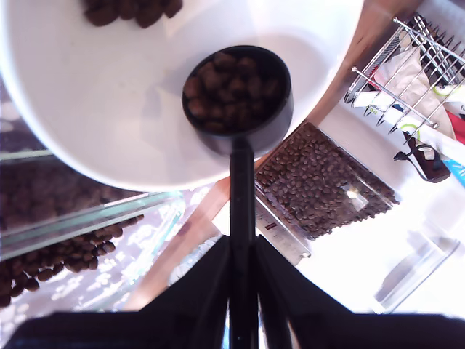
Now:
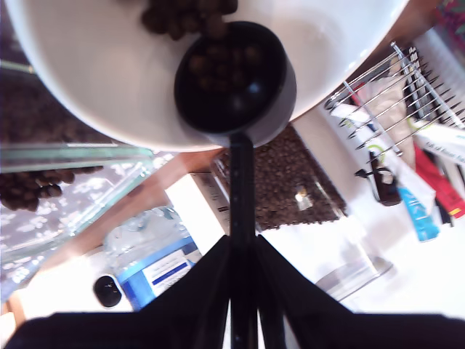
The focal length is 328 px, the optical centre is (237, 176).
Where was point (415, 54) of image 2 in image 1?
[421, 22]
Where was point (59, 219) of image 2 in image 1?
[120, 272]
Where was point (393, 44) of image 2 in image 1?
[396, 20]
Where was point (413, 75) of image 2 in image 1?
[425, 44]
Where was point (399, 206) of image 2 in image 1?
[451, 179]
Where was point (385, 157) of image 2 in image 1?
[421, 133]
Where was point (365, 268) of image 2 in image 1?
[431, 252]
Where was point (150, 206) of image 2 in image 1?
[202, 239]
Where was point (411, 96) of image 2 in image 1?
[430, 64]
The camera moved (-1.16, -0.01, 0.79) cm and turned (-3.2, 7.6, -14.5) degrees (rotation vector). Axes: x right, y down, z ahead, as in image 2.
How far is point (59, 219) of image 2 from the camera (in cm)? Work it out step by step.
In image 1: (120, 272)
Lens distortion: small
Without the rotation = (120, 272) rotated by (3.2, -7.6, 14.5) degrees = (51, 219)
Shift in x = 51 − 59 = -8 px, too small to triangulate
Estimated depth ≈ 37.7 cm
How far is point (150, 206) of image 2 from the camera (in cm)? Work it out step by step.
In image 1: (202, 239)
Lens distortion: small
Without the rotation = (202, 239) rotated by (3.2, -7.6, 14.5) degrees = (145, 205)
Shift in x = 145 − 150 = -5 px, too small to triangulate
Estimated depth ≈ 57.4 cm
